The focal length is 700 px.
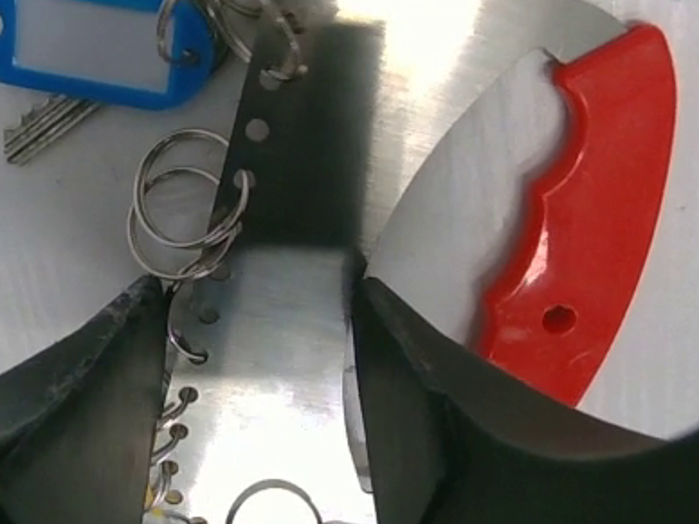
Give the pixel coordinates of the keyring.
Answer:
(427,11)

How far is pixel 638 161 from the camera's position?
5.53 inches

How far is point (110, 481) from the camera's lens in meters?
0.096

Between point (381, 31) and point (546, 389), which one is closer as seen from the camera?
point (381, 31)

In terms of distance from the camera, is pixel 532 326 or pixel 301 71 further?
pixel 532 326

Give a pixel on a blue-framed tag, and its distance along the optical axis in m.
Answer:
(76,36), 0.124 m

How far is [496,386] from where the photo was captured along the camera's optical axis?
0.094m

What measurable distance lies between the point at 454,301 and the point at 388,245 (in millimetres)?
20

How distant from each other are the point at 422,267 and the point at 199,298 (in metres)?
0.047

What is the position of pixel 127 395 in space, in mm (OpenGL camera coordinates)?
(-34, -20, -105)

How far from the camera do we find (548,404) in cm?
8.9

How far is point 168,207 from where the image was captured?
5.59 inches

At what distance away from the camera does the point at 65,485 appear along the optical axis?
0.074 meters

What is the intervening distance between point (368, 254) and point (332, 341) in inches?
0.81

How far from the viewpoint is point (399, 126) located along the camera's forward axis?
13.1 centimetres

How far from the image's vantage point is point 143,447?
0.121 meters

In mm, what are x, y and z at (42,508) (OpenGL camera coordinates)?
(-30, -24, -67)

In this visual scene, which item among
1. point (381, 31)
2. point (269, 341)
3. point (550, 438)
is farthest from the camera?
point (269, 341)

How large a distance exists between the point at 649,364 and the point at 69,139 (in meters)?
0.134
